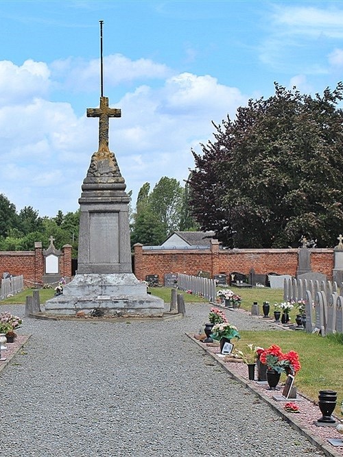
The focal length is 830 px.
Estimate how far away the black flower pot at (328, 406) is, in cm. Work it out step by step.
Edge pixels: (328, 389), (327, 423)
True span ≈ 38.4 cm
Span in the image = √((328 − 327)² + (423 − 389)²) = 34 px
Depth = focal length × true span / span in the image = 830 × 38.4 / 34 = 937.4 cm
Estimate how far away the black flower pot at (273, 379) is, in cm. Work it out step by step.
Edge pixels: (273, 370), (273, 390)
True span ≈ 28.8 cm
Span in the image = 390 − 370 = 20 px
Depth = focal length × true span / span in the image = 830 × 28.8 / 20 = 1195.2 cm
